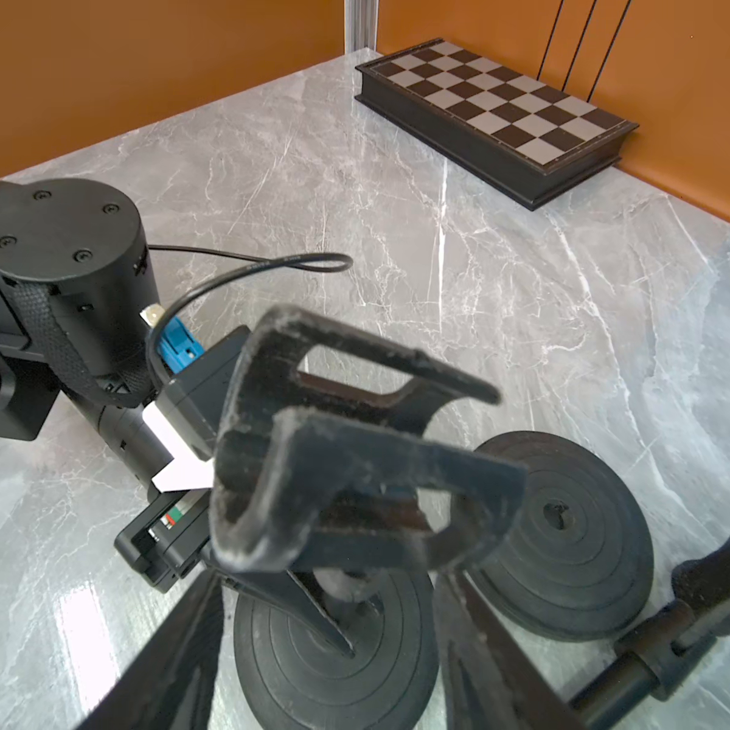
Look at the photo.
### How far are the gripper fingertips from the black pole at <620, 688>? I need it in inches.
7.5 in

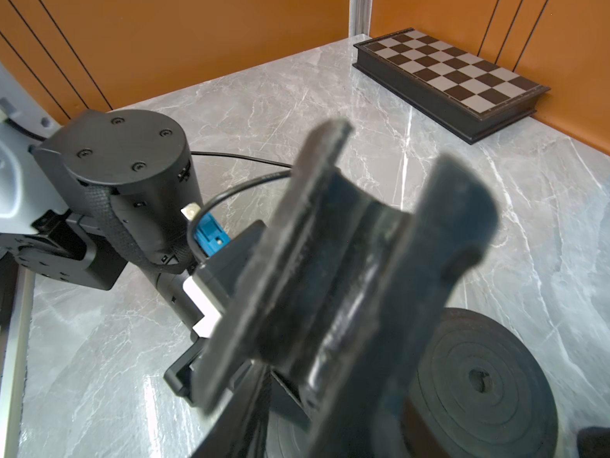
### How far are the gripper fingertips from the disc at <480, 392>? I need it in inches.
6.4 in

